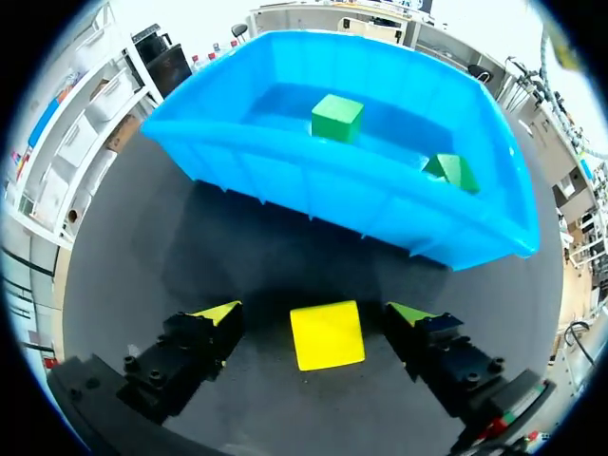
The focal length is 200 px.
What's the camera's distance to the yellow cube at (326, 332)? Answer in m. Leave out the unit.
0.080
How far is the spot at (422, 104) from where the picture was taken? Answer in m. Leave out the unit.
0.148
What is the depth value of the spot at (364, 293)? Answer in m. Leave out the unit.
0.115
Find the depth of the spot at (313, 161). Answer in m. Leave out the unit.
0.068
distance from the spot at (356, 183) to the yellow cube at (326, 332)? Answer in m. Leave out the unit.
0.064
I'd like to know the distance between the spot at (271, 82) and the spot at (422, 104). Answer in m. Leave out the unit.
0.162
